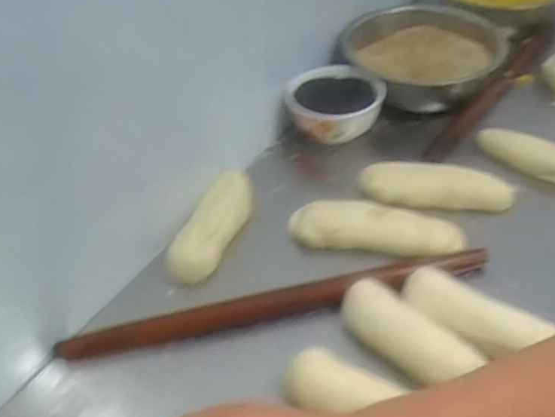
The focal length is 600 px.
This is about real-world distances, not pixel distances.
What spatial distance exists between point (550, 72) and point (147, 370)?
0.633 metres

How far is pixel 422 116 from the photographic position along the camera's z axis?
77.9cm

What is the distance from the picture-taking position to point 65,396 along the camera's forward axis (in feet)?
1.708

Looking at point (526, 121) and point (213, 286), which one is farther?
point (526, 121)

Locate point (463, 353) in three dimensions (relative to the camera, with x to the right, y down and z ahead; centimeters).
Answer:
(15.0, 11.7, 48.0)

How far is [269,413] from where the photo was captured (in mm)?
330

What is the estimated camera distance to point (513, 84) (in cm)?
81.8

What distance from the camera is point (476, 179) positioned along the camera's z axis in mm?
639

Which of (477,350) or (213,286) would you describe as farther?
(213,286)

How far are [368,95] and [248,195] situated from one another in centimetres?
19.9

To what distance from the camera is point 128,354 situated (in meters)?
0.536

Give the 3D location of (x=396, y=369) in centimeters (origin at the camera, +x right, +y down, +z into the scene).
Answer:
(9.9, 13.3, 49.4)

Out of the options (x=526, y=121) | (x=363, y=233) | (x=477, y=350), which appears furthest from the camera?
(x=526, y=121)

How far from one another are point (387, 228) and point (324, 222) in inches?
2.42

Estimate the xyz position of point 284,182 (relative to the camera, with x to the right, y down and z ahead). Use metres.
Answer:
(0.008, -0.029, 0.691)

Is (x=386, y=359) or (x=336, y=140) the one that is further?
(x=336, y=140)

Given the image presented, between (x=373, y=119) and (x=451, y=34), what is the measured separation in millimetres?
260

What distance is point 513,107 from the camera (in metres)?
0.786

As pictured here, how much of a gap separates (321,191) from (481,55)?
1.072 feet

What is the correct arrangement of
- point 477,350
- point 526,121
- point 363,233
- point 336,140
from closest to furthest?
point 477,350 → point 363,233 → point 336,140 → point 526,121

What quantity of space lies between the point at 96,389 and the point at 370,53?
60.1cm

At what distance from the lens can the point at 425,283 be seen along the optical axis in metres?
0.515

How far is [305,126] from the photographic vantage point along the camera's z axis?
2.287 ft
